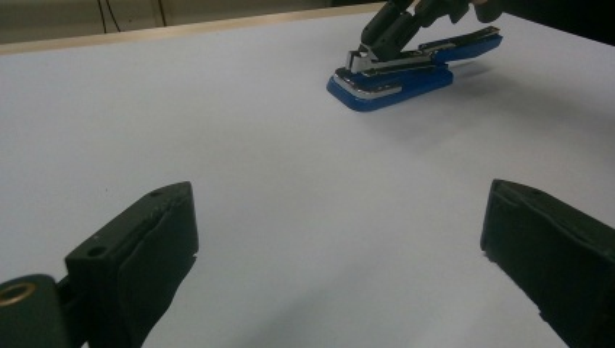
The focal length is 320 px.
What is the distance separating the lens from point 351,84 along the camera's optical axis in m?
0.276

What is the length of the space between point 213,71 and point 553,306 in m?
0.310

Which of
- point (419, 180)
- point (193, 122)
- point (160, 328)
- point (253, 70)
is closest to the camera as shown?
point (160, 328)

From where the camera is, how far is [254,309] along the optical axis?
0.145 meters

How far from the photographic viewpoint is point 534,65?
1.270 ft

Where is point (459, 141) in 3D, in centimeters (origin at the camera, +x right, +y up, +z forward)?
(12.3, 2.7, 25.6)

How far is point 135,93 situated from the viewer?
268 millimetres

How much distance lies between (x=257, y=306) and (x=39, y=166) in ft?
0.557

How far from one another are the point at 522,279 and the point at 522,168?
0.634ft

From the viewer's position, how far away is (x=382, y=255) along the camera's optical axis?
17.1 cm

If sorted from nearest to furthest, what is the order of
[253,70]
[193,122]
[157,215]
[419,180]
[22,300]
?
1. [22,300]
2. [157,215]
3. [419,180]
4. [193,122]
5. [253,70]

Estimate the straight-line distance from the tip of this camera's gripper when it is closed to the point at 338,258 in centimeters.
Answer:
6.7

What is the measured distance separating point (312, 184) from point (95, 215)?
127 mm

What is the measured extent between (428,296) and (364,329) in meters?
0.038

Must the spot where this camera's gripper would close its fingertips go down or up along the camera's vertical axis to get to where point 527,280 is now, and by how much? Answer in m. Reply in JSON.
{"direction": "down", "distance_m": 0.019}

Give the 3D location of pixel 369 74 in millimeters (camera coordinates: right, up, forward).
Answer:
(54, 88, 277)

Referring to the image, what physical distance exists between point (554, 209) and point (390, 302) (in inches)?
3.84

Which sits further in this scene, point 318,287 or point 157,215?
point 318,287

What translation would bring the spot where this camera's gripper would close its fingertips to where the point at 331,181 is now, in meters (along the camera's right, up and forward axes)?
(0.006, 0.002, 0.097)

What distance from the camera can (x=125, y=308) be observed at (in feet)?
0.205

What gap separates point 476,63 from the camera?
14.85 inches

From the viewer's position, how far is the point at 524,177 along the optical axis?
0.753 feet

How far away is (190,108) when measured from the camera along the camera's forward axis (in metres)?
0.260

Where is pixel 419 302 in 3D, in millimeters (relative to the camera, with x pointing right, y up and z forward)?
(55, -63, 154)

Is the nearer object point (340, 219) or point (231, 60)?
point (340, 219)

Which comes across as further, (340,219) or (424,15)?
(424,15)

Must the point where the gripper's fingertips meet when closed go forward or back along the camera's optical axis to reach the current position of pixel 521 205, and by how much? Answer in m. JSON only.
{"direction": "back", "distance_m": 0.035}
